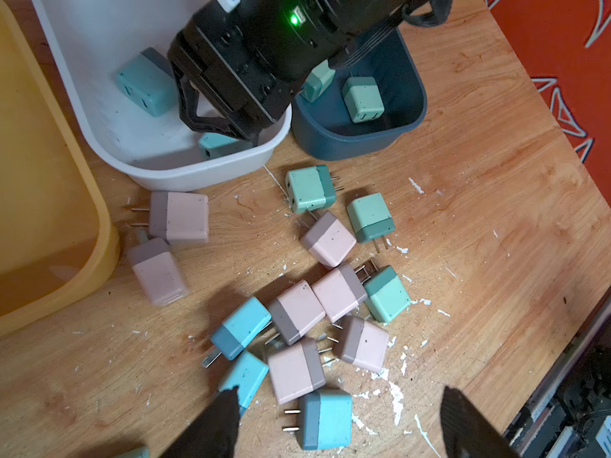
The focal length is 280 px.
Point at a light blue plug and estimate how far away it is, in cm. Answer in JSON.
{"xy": [325, 418], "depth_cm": 24.5}
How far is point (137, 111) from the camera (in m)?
0.276
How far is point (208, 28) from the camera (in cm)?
15.6
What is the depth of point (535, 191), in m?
0.462
